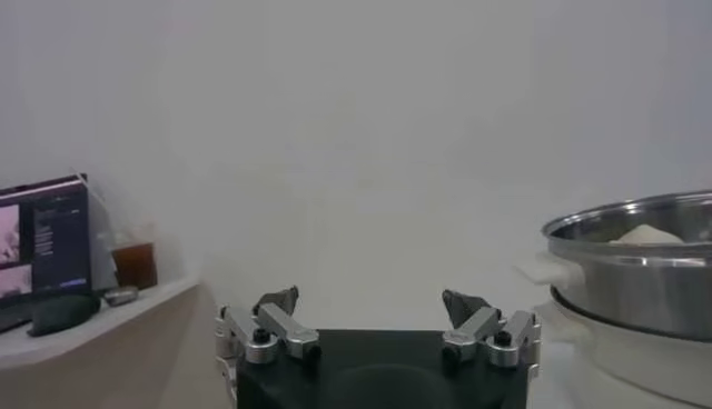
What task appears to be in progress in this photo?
The task is not certain, but it may involve placing food into or removing it from the steamer on the right.
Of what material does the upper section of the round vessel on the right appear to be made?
Shiny metal, possibly stainless steel
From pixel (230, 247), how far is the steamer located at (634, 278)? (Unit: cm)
65.7
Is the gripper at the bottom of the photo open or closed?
It is open
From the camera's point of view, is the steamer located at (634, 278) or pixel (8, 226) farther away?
pixel (8, 226)
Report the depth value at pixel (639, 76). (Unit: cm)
64.8
